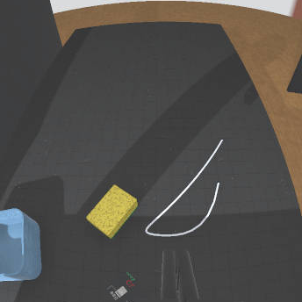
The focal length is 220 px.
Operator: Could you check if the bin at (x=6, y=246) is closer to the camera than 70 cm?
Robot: yep
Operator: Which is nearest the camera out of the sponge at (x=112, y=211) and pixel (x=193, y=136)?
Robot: the sponge at (x=112, y=211)
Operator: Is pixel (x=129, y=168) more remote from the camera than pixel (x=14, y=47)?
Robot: nope
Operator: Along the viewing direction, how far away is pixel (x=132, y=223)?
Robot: about 42.9 cm
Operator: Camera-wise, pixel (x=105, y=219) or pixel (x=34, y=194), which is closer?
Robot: pixel (x=105, y=219)
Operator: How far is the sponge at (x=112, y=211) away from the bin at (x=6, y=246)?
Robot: about 27.2 cm
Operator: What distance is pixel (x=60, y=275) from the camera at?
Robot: about 36.6 cm
